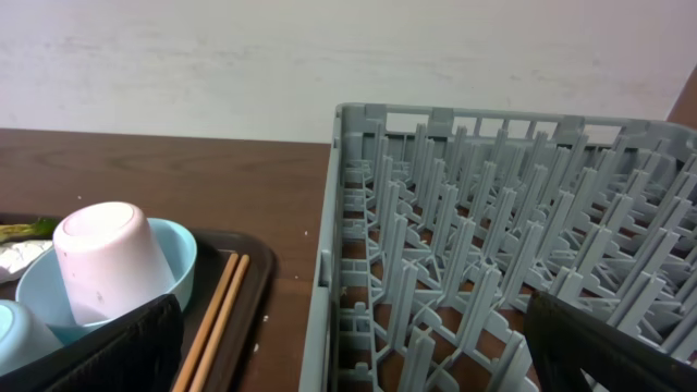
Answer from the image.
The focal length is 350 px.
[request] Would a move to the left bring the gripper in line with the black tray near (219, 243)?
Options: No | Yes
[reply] Yes
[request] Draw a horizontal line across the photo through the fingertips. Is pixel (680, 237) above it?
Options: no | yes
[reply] yes
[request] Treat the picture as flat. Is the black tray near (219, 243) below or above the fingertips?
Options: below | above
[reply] above
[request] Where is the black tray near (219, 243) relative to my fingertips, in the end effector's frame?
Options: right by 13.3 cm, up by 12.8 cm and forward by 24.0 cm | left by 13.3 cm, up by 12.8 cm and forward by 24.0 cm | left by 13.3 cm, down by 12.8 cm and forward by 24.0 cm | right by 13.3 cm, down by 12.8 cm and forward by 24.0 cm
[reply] left by 13.3 cm, down by 12.8 cm and forward by 24.0 cm
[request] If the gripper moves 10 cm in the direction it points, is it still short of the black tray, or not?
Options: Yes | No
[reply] Yes
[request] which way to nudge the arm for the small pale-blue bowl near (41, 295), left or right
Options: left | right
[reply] left
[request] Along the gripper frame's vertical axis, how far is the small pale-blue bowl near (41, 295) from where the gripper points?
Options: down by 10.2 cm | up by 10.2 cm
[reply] down by 10.2 cm
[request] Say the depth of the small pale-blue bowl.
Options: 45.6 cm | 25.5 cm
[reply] 25.5 cm
